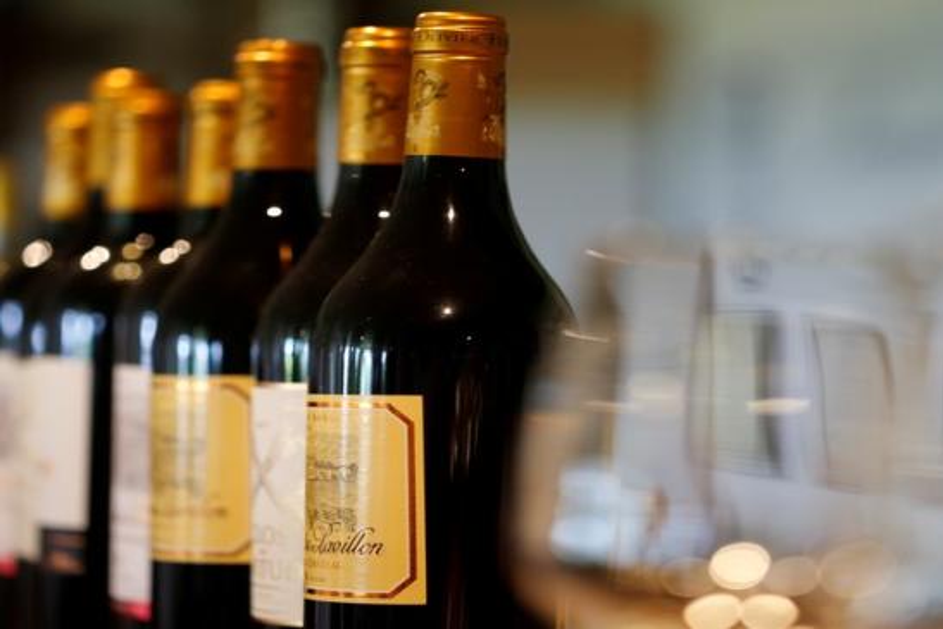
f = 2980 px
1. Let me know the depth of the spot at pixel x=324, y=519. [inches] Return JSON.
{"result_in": 37.4}
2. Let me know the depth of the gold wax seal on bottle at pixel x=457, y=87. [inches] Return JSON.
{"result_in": 37.6}
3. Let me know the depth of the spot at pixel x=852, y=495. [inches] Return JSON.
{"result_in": 26.8}
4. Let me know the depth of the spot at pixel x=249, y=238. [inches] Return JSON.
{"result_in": 44.6}
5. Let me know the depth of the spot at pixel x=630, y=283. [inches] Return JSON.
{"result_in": 28.7}
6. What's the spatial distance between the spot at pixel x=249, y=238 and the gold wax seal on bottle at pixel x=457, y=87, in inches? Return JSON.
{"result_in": 8.1}
